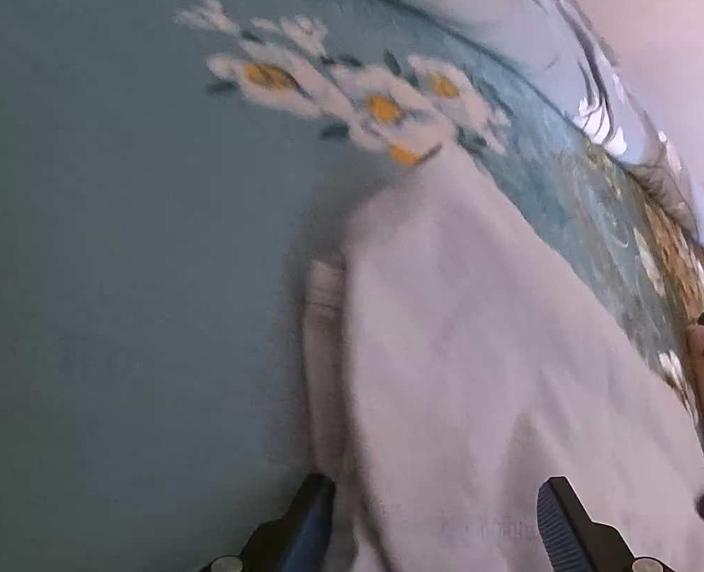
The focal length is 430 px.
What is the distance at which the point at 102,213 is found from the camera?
0.352 feet

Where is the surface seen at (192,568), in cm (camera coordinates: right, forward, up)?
(-4.3, 8.4, -6.6)

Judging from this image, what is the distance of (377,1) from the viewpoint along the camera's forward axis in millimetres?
256

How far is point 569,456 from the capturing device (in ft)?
0.48

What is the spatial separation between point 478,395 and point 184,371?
97 millimetres

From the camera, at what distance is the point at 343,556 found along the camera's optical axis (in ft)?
0.32

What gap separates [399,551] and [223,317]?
8.1 centimetres

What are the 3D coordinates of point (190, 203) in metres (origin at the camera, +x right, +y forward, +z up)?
(-0.050, 0.125, 0.026)

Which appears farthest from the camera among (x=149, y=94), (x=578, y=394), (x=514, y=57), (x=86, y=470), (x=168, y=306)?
(x=514, y=57)

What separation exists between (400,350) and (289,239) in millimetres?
51

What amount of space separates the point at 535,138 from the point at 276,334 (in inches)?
11.27

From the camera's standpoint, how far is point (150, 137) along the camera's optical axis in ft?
0.41

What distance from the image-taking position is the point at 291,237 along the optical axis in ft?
0.46

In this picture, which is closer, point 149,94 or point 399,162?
point 149,94

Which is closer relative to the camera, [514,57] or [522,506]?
[522,506]

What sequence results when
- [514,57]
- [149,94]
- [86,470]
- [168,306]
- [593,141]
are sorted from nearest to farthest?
[86,470] < [168,306] < [149,94] < [514,57] < [593,141]

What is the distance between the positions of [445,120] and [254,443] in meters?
0.21

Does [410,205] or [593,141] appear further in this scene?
[593,141]

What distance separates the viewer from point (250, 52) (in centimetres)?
16.8

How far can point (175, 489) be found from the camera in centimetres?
9.0

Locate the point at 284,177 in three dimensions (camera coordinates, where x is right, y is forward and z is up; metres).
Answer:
(-0.025, 0.151, 0.039)

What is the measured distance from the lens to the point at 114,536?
0.08 m

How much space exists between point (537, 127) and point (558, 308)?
0.21 metres
